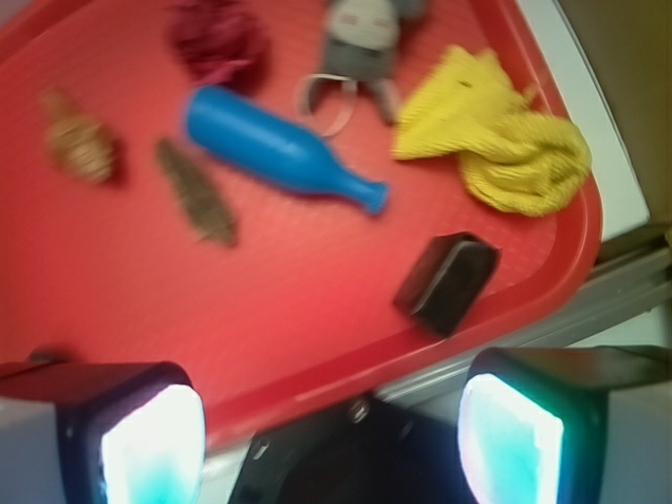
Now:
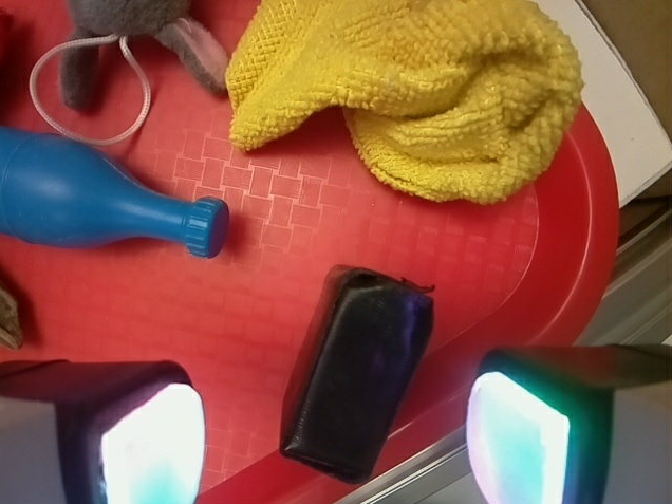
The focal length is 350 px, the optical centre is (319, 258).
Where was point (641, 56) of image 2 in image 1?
[638, 153]
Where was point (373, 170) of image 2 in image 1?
[470, 187]
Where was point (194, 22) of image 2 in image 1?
[393, 82]
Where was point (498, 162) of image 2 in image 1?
[542, 196]
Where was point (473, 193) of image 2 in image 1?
[526, 210]
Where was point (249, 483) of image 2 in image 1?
[355, 355]
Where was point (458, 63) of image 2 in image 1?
[536, 146]
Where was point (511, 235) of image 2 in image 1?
[538, 241]
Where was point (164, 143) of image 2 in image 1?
[350, 143]
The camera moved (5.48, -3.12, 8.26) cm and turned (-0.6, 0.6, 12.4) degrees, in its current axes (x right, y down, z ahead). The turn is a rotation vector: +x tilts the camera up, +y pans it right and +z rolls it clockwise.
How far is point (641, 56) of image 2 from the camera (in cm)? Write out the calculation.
In image 1: (638, 153)
Lens distortion: too large to triangulate
Depth: about 11.2 cm
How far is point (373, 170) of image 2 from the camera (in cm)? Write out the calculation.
In image 1: (470, 187)
Lens distortion: small
Corrected for the turn = (470, 187) rotated by (0.6, -0.6, -12.4) degrees = (447, 153)
Disparity in x = 447 - 373 = 74 px
Pixels from centre = 447 - 319 = 128 px
Depth = (focal length * move right - pixels from centre * move ahead) / disparity = (350 * 5.48 - 128 * 8.26) / 74 = (1918 - 1057.28) / 74 = 860.72 / 74 = 11.6 cm
